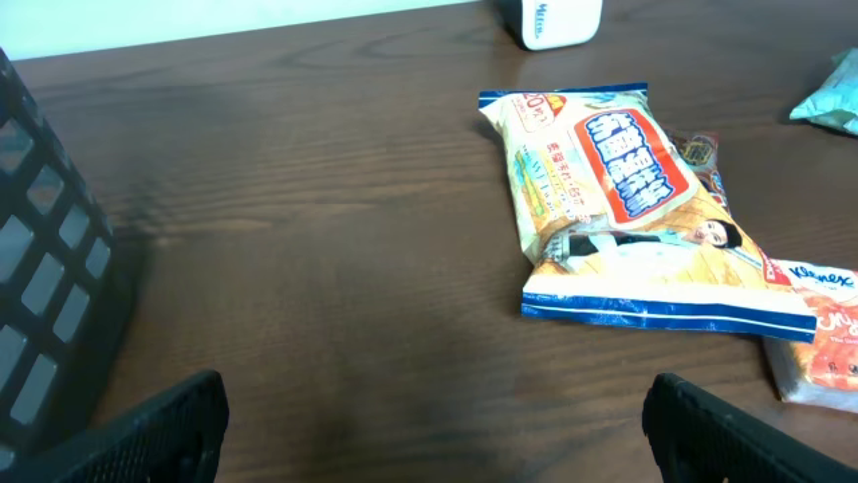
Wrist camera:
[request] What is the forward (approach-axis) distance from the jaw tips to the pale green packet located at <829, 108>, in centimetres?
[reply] About 27.7 cm.
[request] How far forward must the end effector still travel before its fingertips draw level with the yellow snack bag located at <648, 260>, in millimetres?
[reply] The yellow snack bag located at <648, 260>: 113 mm.
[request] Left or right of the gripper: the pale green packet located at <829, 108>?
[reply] The pale green packet located at <829, 108>? right.
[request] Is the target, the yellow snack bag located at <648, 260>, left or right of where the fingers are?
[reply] I'd say right.
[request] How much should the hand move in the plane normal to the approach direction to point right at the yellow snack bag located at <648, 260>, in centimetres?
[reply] It's 10.4 cm to the right and 2.8 cm down in the gripper's frame.
